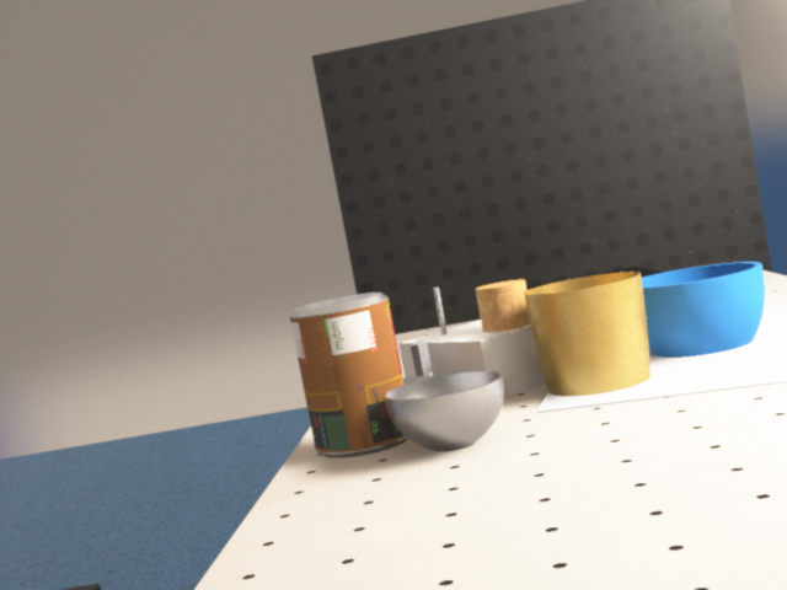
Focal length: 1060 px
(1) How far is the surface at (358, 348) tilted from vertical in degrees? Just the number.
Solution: 0
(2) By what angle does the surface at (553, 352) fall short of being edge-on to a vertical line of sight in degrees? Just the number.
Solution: 4
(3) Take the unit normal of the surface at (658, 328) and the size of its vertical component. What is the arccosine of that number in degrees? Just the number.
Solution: 75
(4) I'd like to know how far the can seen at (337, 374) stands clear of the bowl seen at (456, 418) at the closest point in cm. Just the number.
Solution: 0.6
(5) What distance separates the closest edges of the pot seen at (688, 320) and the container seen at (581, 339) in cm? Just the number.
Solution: 2.9
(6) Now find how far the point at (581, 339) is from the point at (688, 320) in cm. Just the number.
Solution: 12.3
